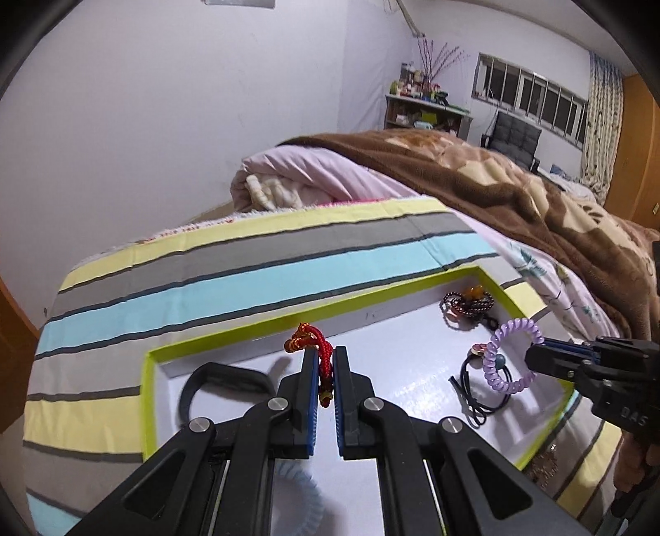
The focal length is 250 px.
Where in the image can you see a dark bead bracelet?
(468, 303)

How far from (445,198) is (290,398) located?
551 mm

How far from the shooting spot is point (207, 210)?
3.751ft

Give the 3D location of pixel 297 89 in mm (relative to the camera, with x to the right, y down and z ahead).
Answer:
(-170, -1140, 1120)

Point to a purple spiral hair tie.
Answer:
(512, 363)

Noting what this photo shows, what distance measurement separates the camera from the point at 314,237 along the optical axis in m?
0.275

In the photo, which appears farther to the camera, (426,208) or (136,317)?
(426,208)

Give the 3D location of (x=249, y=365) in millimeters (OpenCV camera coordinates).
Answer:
(-53, 53, 161)

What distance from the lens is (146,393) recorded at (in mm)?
110

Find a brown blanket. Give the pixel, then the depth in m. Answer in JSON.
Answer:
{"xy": [516, 193], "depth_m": 0.491}

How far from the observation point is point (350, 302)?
173mm

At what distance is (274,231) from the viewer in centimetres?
28.0

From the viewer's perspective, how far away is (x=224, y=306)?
0.659ft

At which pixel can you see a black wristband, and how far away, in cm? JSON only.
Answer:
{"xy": [225, 385], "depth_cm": 14.9}

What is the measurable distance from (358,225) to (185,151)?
103.5cm

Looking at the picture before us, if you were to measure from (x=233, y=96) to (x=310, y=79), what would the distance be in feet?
1.784

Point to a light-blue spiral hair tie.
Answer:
[303,507]

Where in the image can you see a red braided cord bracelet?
(316,342)

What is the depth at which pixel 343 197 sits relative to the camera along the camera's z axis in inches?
18.74

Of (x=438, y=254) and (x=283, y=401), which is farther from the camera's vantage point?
(x=438, y=254)

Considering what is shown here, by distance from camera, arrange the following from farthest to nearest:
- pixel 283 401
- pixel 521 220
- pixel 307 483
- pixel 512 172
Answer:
1. pixel 512 172
2. pixel 521 220
3. pixel 307 483
4. pixel 283 401

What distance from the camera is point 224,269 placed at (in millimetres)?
231

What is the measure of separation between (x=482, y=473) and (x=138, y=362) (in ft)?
0.721
